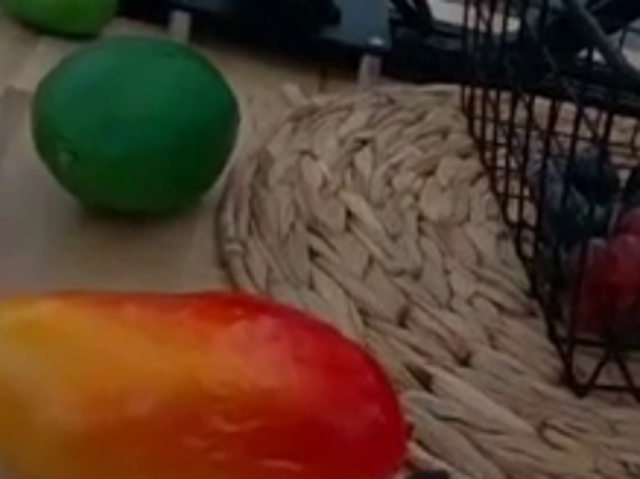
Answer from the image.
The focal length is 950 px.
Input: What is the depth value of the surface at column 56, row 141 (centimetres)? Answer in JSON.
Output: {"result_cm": 37.3}
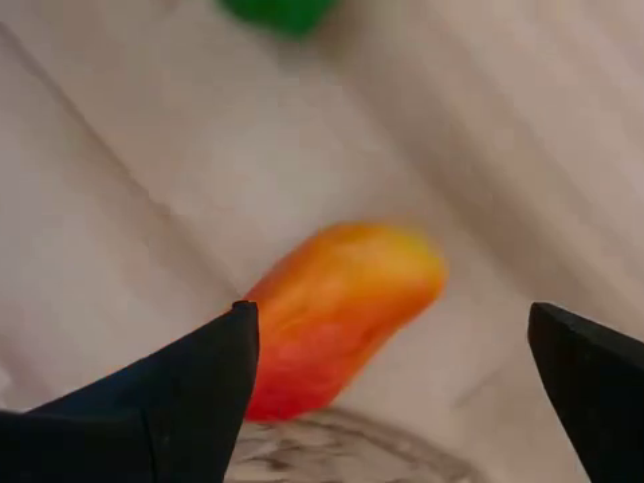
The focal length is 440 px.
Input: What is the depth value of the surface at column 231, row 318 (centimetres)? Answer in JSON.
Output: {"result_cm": 9.5}
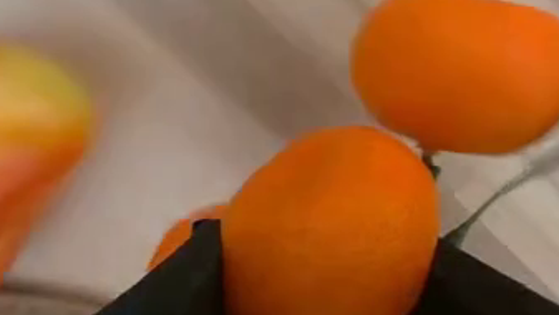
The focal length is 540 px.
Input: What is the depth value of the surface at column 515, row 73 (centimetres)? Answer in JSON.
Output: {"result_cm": 10.9}
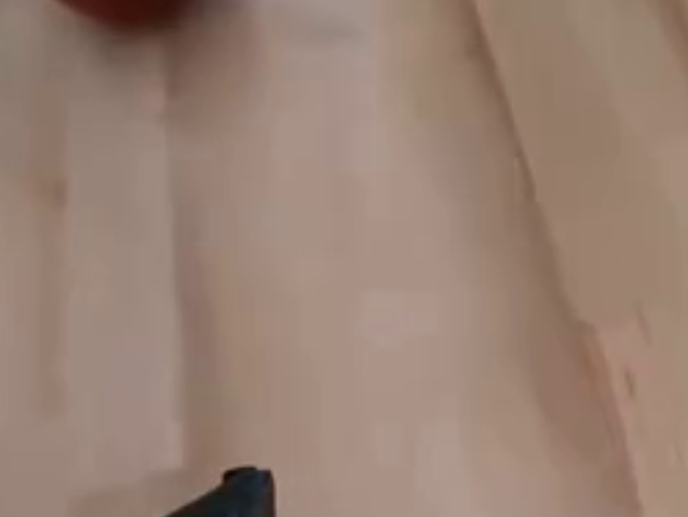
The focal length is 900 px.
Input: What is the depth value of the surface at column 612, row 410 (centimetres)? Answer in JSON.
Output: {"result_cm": 27.1}
